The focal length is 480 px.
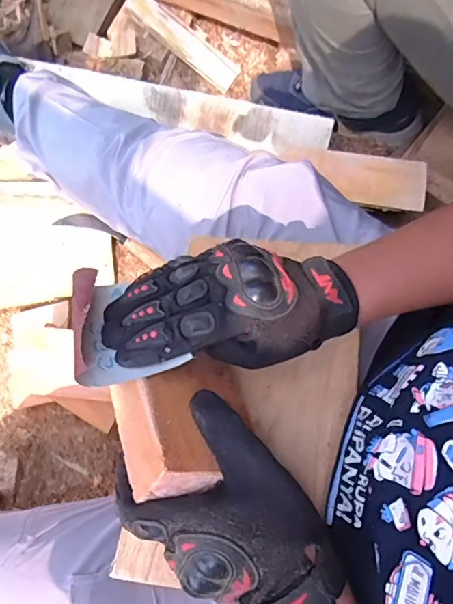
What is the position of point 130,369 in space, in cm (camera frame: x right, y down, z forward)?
(-6.9, 4.8, 34.0)

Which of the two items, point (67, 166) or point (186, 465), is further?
point (67, 166)

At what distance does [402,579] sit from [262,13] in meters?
0.875

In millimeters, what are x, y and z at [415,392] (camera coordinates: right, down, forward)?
(131, 63, 340)

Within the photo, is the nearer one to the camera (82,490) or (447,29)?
(447,29)

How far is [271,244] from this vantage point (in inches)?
20.47

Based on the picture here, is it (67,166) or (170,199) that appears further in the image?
(67,166)

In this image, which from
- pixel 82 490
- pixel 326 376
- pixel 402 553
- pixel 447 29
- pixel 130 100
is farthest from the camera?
pixel 130 100

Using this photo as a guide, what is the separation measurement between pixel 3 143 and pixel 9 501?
0.622m

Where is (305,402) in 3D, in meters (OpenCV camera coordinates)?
(0.069, 0.089, 0.427)

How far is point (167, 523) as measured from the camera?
289mm

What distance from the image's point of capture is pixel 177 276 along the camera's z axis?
0.368m

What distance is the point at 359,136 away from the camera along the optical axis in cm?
84.8

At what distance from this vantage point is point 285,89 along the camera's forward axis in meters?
0.866

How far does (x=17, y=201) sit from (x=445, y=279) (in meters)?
0.683

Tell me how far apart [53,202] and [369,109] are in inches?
20.80

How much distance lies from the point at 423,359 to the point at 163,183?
38.9 centimetres

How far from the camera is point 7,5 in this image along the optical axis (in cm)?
108.6

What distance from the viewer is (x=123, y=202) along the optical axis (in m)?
0.656

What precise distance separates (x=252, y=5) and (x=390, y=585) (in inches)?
34.88

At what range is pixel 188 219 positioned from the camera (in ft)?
1.926

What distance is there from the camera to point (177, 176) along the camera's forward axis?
0.608 m

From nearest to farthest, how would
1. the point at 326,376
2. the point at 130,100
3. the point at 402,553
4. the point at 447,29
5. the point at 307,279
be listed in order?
the point at 402,553 < the point at 307,279 < the point at 326,376 < the point at 447,29 < the point at 130,100
